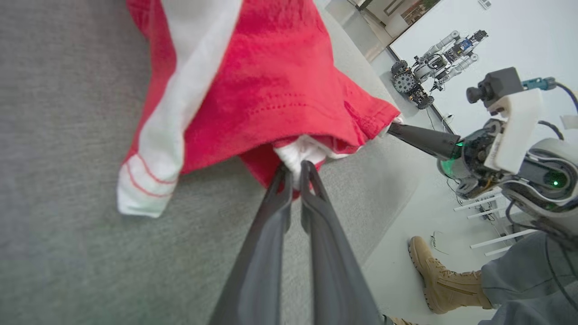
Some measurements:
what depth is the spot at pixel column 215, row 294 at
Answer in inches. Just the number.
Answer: 3.9
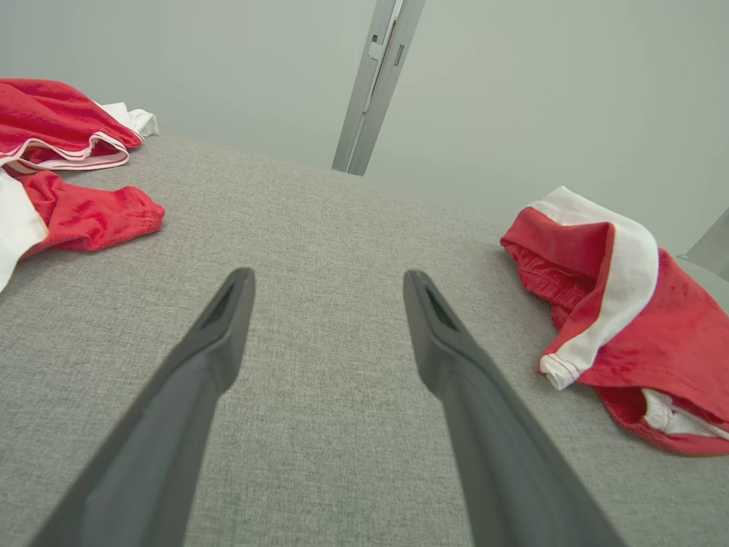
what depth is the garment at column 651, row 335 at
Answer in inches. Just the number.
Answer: 10.4
